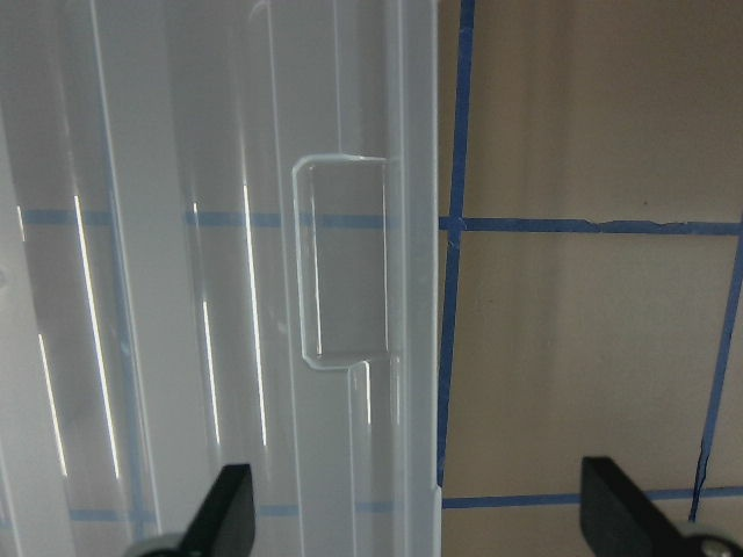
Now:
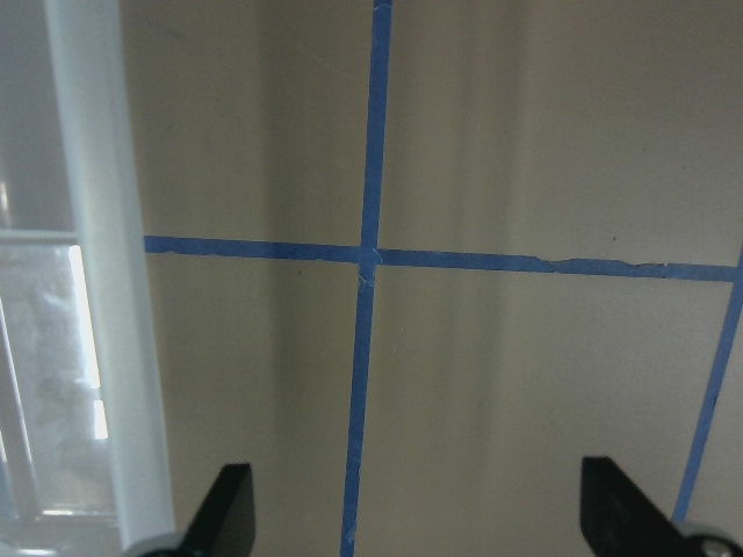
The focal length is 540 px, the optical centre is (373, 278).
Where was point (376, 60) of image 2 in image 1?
[461, 70]
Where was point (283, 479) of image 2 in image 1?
[386, 417]
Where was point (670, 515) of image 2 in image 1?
[700, 436]
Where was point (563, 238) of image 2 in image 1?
[606, 204]
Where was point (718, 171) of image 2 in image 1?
[721, 147]
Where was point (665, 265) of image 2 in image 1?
[685, 223]
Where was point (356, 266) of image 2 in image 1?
[446, 232]
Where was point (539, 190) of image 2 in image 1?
[586, 167]
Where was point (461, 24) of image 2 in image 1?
[525, 41]
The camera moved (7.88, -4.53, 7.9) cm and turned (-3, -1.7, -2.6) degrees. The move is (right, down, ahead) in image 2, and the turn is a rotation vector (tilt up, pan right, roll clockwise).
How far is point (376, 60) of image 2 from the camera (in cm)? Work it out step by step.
In image 1: (461, 70)
Lens distortion: small
Without the rotation = (461, 70) rotated by (3, 1.7, 2.6) degrees = (490, 40)
Shift in x = 490 - 376 = 114 px
Pixels from centre = 490 - 373 = 117 px
Depth = (focal length * move right - pixels from centre * move ahead) / shift = (540 * 7.88 - 117 * 7.9) / 114 = (4255.2 - 924.3) / 114 = 3330.9 / 114 = 29.2 cm
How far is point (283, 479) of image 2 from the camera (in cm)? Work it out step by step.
In image 1: (386, 417)
Lens distortion: small
Without the rotation = (386, 417) rotated by (3, 1.7, 2.6) degrees = (396, 388)
Shift in x = 396 - 283 = 113 px
Pixels from centre = 396 - 373 = 23 px
Depth = (focal length * move right - pixels from centre * move ahead) / shift = (540 * 7.88 - 23 * 7.9) / 113 = (4255.2 - 181.7) / 113 = 4073.5 / 113 = 36.0 cm
